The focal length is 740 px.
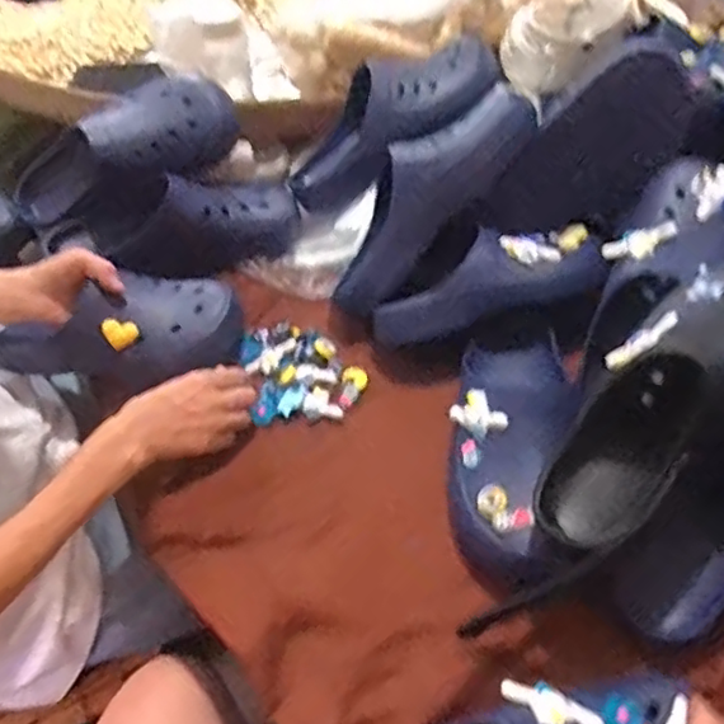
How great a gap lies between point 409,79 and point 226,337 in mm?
362

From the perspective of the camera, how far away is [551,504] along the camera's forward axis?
1.810 ft

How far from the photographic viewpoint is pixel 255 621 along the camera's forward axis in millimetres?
607

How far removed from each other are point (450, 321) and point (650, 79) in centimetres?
30.1

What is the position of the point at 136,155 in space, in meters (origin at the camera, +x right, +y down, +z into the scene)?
(-0.250, -0.229, 0.820)

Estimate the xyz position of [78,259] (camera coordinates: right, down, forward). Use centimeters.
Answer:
(-27.2, -9.8, 70.7)

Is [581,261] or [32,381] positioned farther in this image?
[32,381]

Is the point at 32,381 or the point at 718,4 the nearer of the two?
the point at 32,381

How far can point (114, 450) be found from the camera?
63.3 centimetres

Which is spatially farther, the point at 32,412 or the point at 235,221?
the point at 235,221

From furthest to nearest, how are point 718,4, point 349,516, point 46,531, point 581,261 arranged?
point 718,4, point 581,261, point 349,516, point 46,531

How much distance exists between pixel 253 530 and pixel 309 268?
354 mm

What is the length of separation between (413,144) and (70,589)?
1.816 feet

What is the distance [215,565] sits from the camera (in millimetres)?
635

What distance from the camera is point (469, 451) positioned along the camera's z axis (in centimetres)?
63.5

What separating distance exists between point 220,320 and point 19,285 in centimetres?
19.4

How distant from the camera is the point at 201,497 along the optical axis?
0.66m

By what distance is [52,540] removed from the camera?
600 millimetres

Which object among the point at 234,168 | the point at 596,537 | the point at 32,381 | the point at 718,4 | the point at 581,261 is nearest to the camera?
the point at 596,537

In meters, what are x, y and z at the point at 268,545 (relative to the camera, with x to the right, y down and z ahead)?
(-0.081, 0.160, 0.643)

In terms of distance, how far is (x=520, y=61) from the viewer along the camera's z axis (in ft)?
3.12

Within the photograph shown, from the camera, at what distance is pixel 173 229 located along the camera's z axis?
0.82 metres

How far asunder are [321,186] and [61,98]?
46.2 centimetres
